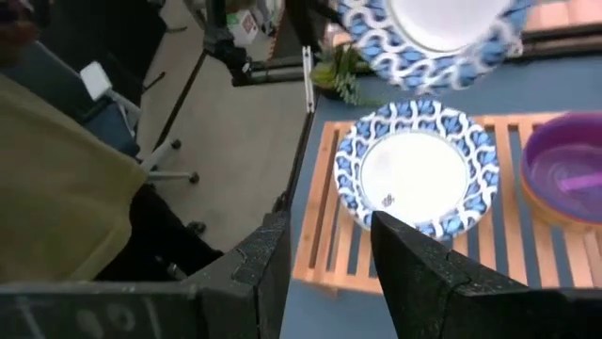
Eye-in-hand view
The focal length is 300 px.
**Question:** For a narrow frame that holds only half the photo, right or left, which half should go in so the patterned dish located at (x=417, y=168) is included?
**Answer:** right

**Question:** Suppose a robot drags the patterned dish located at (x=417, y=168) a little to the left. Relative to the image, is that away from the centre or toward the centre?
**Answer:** toward the centre

